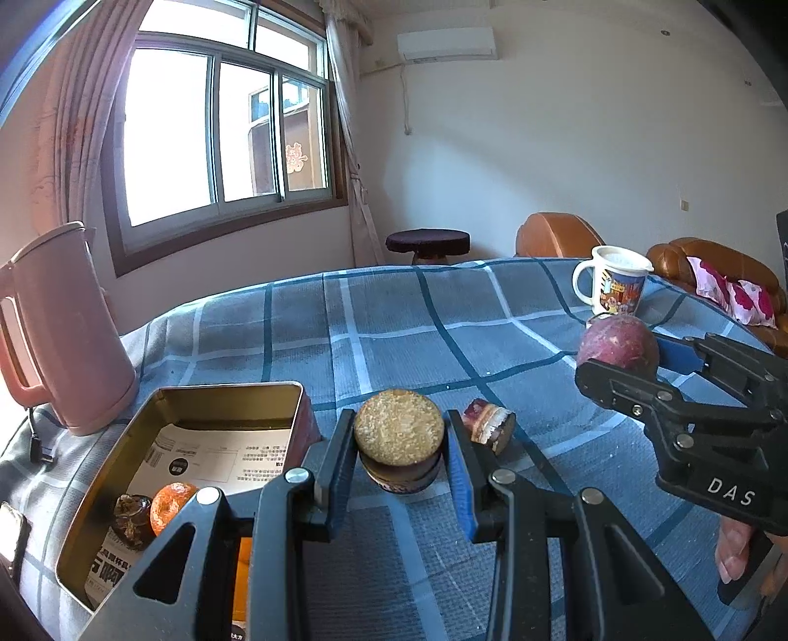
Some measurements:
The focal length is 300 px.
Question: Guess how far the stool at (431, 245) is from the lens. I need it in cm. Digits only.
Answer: 202.1

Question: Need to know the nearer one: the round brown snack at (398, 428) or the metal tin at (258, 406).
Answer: round brown snack

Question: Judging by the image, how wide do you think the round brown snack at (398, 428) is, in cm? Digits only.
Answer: 3.2

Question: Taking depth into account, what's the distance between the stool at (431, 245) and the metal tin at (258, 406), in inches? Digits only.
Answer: 77.4

